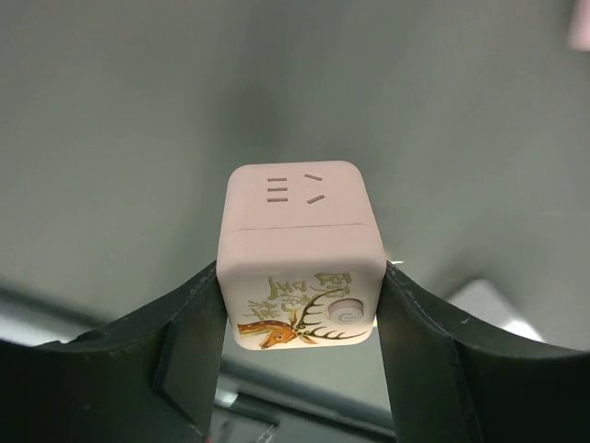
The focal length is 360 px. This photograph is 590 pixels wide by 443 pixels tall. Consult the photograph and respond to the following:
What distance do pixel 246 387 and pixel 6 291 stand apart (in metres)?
0.217

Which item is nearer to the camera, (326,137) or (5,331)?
(326,137)

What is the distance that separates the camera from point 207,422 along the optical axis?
0.378 feet

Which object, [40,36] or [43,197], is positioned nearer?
[40,36]

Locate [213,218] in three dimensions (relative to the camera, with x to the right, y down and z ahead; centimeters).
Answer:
(-6.5, -0.3, 27.0)

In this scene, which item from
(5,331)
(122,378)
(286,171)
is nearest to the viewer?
(122,378)

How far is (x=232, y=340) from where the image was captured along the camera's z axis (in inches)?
12.18

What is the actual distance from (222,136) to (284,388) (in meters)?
0.231

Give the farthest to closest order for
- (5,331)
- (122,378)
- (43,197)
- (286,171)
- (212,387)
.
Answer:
(5,331)
(43,197)
(286,171)
(212,387)
(122,378)

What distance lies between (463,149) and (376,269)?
176 millimetres

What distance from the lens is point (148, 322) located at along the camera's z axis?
0.084 m

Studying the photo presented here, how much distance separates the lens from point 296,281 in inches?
4.57

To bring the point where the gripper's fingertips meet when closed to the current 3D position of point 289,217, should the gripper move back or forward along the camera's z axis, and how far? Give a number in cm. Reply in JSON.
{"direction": "back", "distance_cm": 2.3}

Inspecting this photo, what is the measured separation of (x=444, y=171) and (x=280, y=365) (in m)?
0.213

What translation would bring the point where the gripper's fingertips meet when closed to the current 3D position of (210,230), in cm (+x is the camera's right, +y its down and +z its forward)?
(-6.9, -1.3, 12.4)

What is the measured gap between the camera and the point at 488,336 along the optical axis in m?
0.072

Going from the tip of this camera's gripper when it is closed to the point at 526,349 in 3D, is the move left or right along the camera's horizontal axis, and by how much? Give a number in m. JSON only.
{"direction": "right", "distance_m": 0.039}

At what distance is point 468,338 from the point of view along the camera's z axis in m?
0.070

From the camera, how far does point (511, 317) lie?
0.246 meters

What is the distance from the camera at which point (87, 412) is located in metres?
0.057

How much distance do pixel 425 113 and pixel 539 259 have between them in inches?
6.03

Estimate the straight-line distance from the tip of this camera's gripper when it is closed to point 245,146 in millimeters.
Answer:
131

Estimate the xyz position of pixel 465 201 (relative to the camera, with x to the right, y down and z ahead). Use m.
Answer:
(0.123, -0.015, 0.266)

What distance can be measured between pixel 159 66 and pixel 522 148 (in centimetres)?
25.4

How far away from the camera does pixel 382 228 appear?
27.3 cm

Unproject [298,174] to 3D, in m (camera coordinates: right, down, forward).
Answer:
(-0.001, -0.019, 0.147)

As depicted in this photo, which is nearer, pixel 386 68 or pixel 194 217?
pixel 386 68
